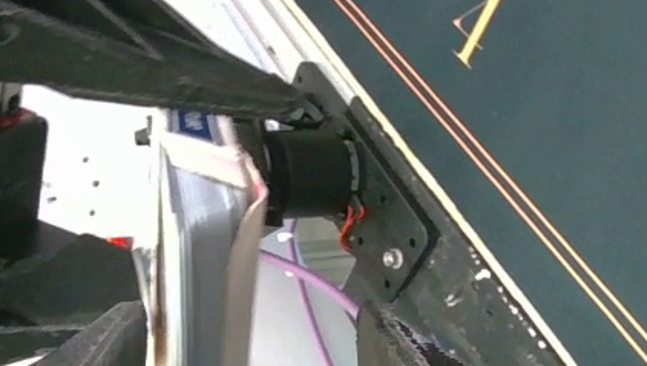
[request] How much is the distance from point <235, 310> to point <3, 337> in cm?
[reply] around 8.8 cm
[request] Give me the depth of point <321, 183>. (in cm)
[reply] around 45.8 cm
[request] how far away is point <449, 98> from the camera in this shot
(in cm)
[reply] around 40.9 cm
